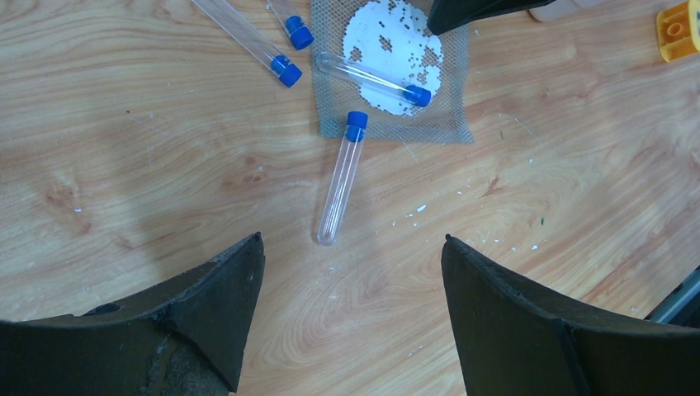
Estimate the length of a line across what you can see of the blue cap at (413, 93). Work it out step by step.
Physical size ≈ 1.9 cm
Opposite edges: (405, 90), (429, 100)
Size in the image = √((429 - 405)² + (100 - 90)²) = 26 px
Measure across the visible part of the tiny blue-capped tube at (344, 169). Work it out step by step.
Physical size ≈ 8.7 cm
Opposite edges: (325, 245), (360, 111)
Size in the image = √((360 - 325)² + (245 - 111)²) = 138 px
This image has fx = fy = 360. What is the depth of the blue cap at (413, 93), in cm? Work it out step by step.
Depth = focal length · physical size / size in the image = 360 · 1.9 / 26 = 26.3 cm
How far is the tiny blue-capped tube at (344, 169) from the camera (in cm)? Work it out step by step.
Depth = focal length · physical size / size in the image = 360 · 8.7 / 138 = 22.7 cm
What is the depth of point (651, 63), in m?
0.418
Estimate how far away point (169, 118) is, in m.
0.193
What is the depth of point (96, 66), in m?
0.180
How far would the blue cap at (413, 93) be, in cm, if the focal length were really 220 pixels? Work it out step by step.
Depth = focal length · physical size / size in the image = 220 · 1.9 / 26 = 16.1 cm
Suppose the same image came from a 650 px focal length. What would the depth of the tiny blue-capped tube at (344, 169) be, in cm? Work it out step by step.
Depth = focal length · physical size / size in the image = 650 · 8.7 / 138 = 41.0 cm
